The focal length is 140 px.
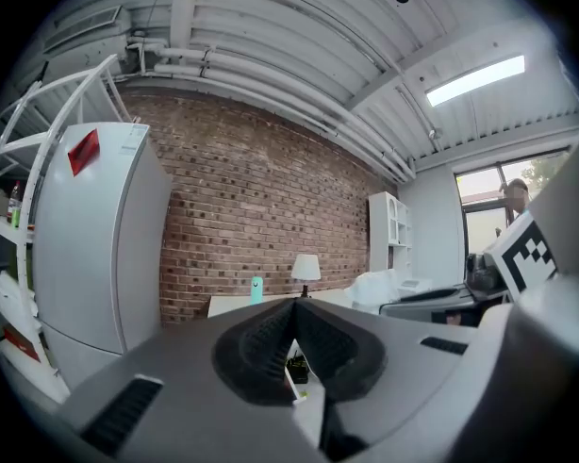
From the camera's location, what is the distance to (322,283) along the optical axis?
1.332 meters

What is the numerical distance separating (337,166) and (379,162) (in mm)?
937

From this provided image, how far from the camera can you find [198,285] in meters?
0.845

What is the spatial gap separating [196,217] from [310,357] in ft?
3.420

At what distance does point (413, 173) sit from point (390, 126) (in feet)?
3.476

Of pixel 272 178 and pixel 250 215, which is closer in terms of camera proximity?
pixel 250 215

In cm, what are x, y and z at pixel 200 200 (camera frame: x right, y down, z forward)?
(-62.1, -21.7, 89.2)

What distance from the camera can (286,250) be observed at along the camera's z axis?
1180 millimetres

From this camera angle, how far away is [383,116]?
4.510 ft

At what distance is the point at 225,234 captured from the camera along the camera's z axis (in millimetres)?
964

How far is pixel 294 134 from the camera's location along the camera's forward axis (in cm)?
131.6

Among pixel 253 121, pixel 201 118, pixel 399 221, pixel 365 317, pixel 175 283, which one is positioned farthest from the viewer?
pixel 399 221

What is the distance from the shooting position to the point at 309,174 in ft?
4.461

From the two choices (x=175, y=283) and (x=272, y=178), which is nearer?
(x=175, y=283)

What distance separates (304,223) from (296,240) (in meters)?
0.183

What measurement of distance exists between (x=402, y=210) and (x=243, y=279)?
2372 millimetres

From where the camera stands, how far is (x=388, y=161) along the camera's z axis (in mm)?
1764

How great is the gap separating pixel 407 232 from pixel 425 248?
55.9 cm

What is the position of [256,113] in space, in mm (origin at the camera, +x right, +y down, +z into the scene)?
(-320, -1139, 1128)

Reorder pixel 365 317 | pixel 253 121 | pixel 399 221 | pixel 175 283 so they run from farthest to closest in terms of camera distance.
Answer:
pixel 399 221
pixel 253 121
pixel 175 283
pixel 365 317

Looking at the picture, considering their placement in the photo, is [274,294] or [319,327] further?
[274,294]

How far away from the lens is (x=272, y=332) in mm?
80

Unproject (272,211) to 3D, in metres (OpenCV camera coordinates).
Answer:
(-0.142, -0.161, 1.144)
